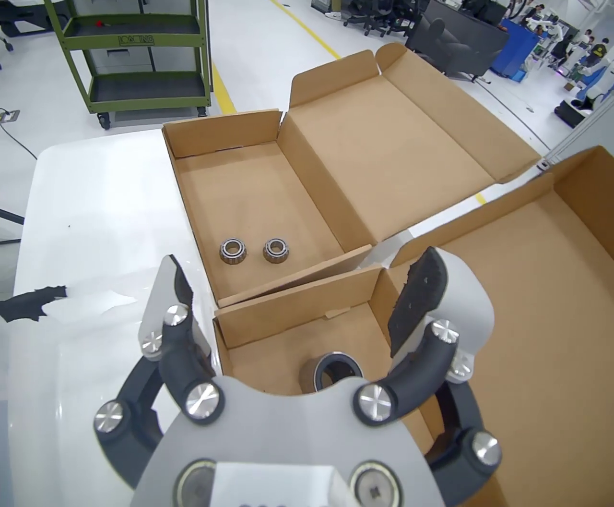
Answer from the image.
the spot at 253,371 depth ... 26.4 cm.
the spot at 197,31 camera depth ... 107.4 cm.
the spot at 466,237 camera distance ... 25.4 cm.
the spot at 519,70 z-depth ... 340.8 cm.
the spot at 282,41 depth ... 221.1 cm.
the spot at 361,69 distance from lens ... 41.9 cm.
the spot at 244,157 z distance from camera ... 43.3 cm.
